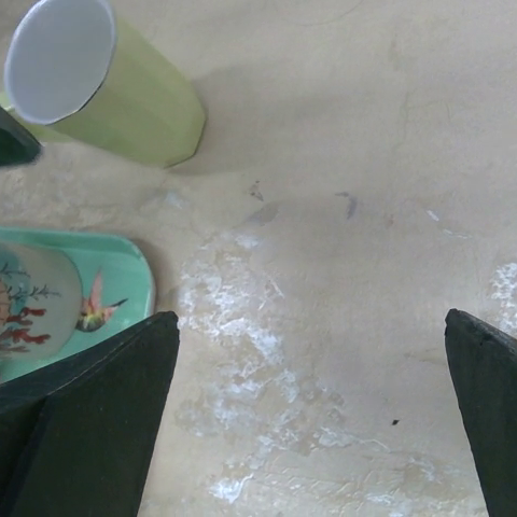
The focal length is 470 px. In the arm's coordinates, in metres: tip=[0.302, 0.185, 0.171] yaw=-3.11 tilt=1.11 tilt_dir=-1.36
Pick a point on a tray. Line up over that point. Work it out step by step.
Tray: pixel (102, 252)
Going straight down, the gripper lands at: (395, 368)
Offset right in the image: about -0.226 m
Offset up in the image: about 0.094 m
Image right, in the arm's axes = (cos(yaw), sin(yaw)) = (cos(-3.11), sin(-3.11)) = (-1.000, -0.032)
Image up, in the arm's axes = (-sin(yaw), cos(yaw)) = (0.032, -1.000)
Move = offset right * image right + offset up * image up = -0.226 * (-1.000, -0.032) + 0.094 * (0.032, -1.000) = (0.229, -0.087) m
New position = tip + move = (0.302, 0.185) + (0.229, -0.087) = (0.531, 0.098) m
Length of the move = sqrt(0.229^2 + (-0.087)^2) = 0.245 m
Lined up before the move (within 0.02 m)? 0.245 >= 0.02, so no
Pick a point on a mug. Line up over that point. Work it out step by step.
Mug: pixel (96, 88)
Going straight down, the gripper lands at: (395, 368)
Offset right in the image: about -0.131 m
Offset up in the image: about 0.145 m
Image right, in the arm's axes = (cos(yaw), sin(yaw)) = (cos(-3.11), sin(-3.11)) = (-1.000, -0.032)
Image up, in the arm's axes = (-sin(yaw), cos(yaw)) = (0.032, -1.000)
Move = offset right * image right + offset up * image up = -0.131 * (-1.000, -0.032) + 0.145 * (0.032, -1.000) = (0.136, -0.141) m
New position = tip + move = (0.302, 0.185) + (0.136, -0.141) = (0.438, 0.044) m
Length of the move = sqrt(0.136^2 + (-0.141)^2) = 0.196 m
Lined up before the move (within 0.02 m)? 0.196 >= 0.02, so no
